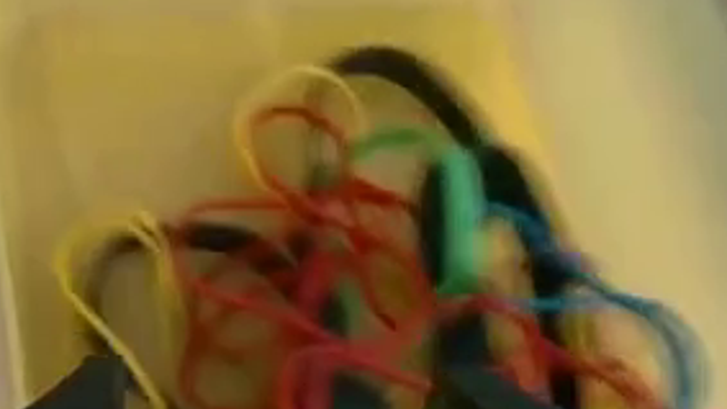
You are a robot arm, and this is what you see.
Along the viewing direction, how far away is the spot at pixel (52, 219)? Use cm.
20.5

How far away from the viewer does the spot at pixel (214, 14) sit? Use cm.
24.1

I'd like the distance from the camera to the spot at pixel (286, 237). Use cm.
21.7

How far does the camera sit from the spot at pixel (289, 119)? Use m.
0.238

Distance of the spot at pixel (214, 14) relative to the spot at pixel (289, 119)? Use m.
0.038

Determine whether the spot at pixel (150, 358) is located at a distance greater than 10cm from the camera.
Yes.

